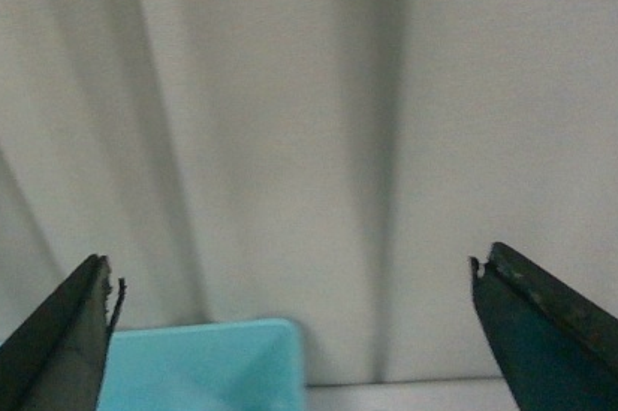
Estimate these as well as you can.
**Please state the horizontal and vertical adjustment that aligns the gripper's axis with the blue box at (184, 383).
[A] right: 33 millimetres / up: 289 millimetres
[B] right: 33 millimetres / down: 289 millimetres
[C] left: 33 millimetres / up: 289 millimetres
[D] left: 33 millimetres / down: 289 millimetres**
D

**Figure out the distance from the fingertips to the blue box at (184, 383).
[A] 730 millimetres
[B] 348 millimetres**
B

